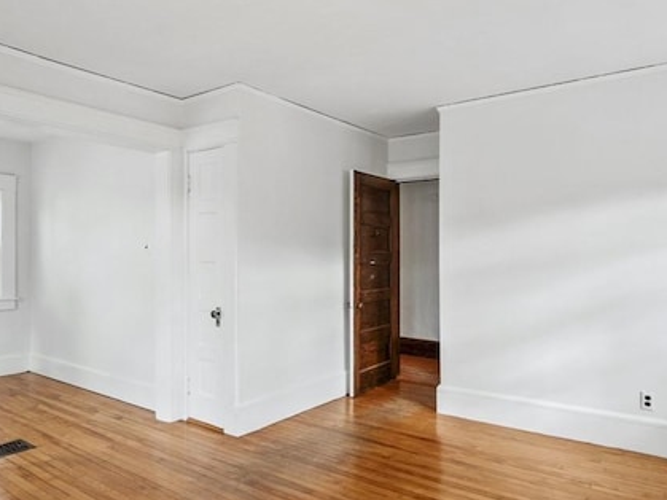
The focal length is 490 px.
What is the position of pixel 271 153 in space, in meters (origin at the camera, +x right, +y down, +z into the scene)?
(-0.52, -0.81, 4.21)

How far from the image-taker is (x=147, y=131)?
13.3 ft

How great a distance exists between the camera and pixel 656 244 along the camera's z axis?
11.3 ft

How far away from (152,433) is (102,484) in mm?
879

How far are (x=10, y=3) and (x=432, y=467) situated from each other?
3.68 metres

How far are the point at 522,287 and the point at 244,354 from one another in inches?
91.5

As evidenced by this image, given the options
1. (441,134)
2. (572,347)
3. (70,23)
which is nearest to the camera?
(70,23)

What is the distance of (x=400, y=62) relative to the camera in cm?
346

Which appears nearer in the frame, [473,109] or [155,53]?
[155,53]

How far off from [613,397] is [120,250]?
458cm

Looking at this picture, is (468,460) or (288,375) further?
(288,375)

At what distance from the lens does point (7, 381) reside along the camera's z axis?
5572 millimetres

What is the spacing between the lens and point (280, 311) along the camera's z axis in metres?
4.32

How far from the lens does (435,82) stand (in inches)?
151

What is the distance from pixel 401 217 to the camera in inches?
286

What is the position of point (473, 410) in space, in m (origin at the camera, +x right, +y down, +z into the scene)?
(1.21, 1.38, 4.17)

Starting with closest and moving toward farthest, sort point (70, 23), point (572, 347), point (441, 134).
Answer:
point (70, 23) < point (572, 347) < point (441, 134)

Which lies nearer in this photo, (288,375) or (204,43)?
(204,43)

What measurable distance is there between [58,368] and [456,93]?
16.8 ft

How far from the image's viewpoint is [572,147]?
380 cm

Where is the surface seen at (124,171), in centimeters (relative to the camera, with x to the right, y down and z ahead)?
(-204, -77, 494)

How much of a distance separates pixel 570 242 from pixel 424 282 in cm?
334

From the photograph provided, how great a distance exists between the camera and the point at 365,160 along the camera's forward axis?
5.38 meters
